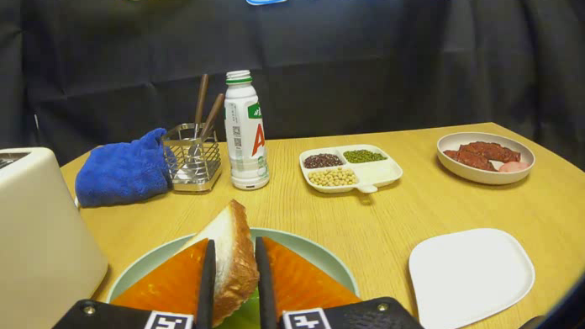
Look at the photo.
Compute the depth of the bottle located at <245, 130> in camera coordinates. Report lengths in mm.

around 396 mm

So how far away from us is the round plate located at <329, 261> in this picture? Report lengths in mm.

around 250 mm

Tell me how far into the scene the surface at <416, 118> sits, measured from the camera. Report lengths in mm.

around 683 mm

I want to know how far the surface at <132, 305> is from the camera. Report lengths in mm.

around 74 mm

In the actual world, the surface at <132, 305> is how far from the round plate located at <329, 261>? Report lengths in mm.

around 203 mm

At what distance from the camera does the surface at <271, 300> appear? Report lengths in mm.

around 89 mm

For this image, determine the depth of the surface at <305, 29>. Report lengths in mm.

around 572 mm

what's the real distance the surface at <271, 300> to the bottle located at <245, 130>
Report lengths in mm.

around 333 mm

